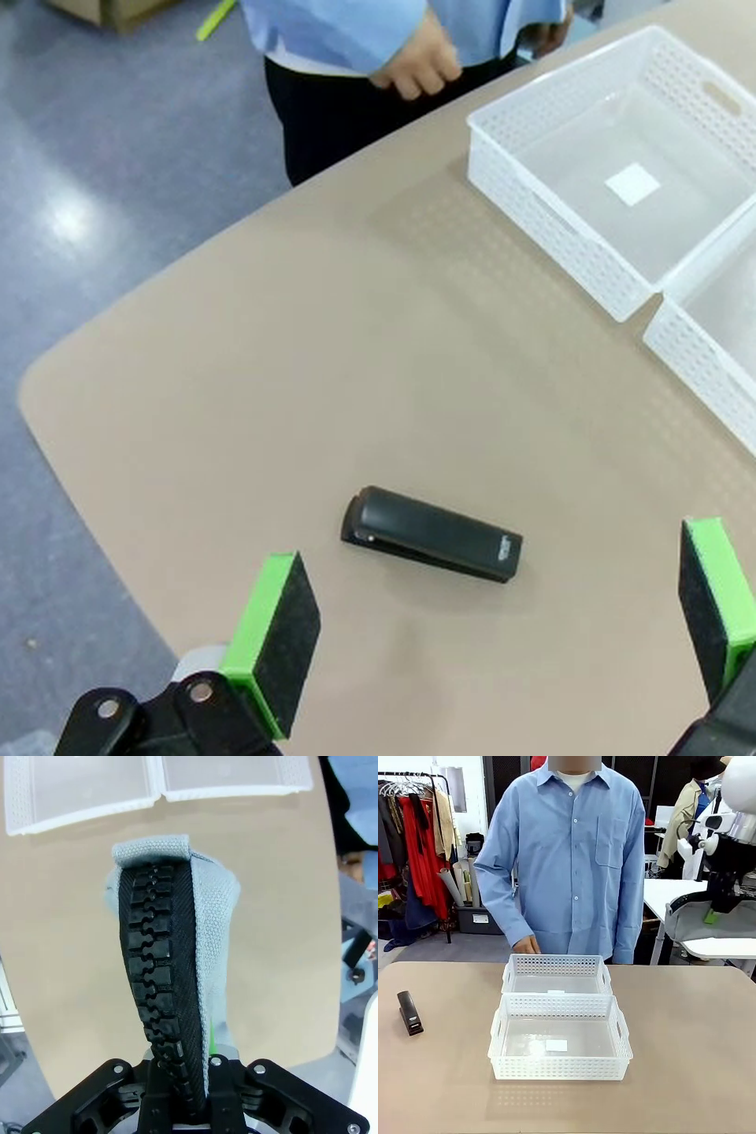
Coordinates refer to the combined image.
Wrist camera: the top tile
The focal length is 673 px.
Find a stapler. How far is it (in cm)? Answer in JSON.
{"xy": [432, 534], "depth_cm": 41.3}
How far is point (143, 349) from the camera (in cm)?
48.8
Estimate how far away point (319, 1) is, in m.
0.498
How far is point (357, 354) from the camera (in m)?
0.512
